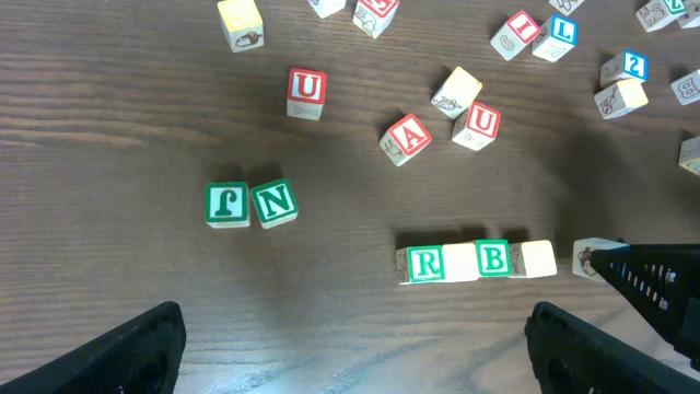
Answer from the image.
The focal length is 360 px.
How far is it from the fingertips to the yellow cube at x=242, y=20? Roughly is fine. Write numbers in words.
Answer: twenty-nine centimetres
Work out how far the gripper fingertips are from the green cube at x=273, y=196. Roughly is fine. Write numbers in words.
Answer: nineteen centimetres
